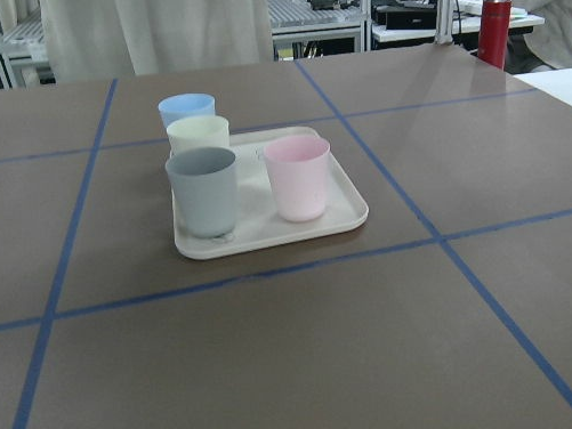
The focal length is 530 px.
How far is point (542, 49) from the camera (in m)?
2.291
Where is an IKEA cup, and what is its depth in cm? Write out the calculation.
Pixel: (188, 104)
Edges: (159, 114), (213, 99)
Apparent span = √((213 − 159)² + (114 − 99)²) = 56 px
Actual span ≈ 7.8 cm
Distance = focal length × actual span ÷ apparent span = 530 × 7.8 ÷ 56 = 73.8 cm
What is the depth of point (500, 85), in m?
1.047
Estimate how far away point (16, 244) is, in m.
0.598
